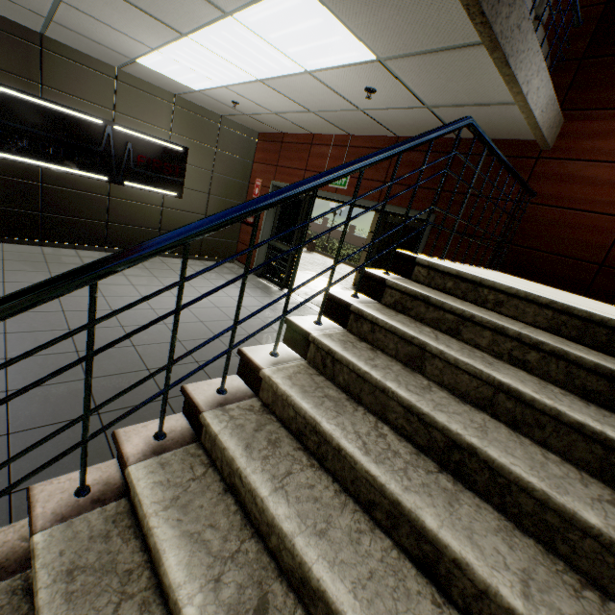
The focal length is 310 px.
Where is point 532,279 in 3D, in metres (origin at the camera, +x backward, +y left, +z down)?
(-3.67, -2.69, -0.34)

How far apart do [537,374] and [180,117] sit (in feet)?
24.2

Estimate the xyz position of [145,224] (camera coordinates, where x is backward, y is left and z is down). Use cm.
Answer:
(-662, 349, -179)

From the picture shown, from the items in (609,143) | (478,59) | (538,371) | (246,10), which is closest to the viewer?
(538,371)

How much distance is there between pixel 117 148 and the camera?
5.76m

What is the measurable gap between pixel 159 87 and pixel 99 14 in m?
2.59

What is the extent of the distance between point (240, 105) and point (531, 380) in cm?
615

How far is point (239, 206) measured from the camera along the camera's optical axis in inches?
49.1

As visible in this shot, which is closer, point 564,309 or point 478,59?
point 564,309

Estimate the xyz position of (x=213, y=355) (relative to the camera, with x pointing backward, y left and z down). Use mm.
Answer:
(-3629, 1106, 561)

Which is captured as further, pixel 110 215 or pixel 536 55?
pixel 110 215

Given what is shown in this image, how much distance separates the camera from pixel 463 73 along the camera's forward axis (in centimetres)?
266

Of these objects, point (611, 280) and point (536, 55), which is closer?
point (536, 55)

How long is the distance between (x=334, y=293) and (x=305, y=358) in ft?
1.59

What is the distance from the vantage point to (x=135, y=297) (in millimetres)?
4590

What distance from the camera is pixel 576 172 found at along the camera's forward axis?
133 inches

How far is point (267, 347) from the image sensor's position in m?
1.81

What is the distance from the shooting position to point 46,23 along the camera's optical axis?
166 inches

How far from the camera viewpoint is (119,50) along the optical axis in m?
4.44

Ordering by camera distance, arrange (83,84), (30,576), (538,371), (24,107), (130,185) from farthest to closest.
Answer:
(130,185) → (83,84) → (24,107) → (538,371) → (30,576)

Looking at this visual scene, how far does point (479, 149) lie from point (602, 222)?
1.67m

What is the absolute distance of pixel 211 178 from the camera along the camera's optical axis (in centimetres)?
716

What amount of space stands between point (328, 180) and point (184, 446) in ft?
4.67
